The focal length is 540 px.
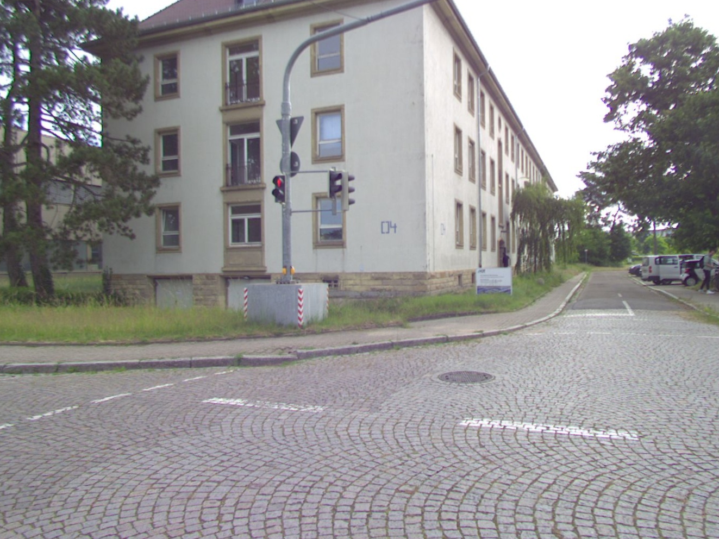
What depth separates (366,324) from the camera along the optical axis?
40.4 feet

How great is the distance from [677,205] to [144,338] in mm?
24829

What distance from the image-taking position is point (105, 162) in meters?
20.3

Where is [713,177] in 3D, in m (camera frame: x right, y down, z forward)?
(16.61, -4.17, 24.44)

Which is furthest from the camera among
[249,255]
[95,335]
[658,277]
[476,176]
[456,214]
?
[658,277]

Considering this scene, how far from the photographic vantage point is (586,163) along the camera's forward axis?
27930 mm

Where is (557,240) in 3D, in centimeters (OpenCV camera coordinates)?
(1361, -189, 3649)

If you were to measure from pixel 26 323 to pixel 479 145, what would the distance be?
2451 centimetres

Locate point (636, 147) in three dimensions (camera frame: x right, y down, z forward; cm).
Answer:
(1385, -593, 2630)

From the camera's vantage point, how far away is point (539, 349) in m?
9.30

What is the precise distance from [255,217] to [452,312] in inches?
429

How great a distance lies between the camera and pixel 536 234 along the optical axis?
128 ft

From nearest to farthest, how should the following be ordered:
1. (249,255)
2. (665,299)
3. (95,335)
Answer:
(95,335), (665,299), (249,255)

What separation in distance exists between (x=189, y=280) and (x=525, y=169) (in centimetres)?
3511

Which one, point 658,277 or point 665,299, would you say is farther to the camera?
point 658,277

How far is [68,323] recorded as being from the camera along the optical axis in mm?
11532

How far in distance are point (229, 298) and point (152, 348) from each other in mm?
14748

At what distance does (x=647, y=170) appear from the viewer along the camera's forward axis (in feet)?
82.0

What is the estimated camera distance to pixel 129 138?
87.4 feet

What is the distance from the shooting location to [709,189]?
81.8 feet

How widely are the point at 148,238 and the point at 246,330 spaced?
662 inches

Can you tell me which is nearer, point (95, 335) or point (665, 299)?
point (95, 335)

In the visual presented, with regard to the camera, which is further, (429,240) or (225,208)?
(225,208)
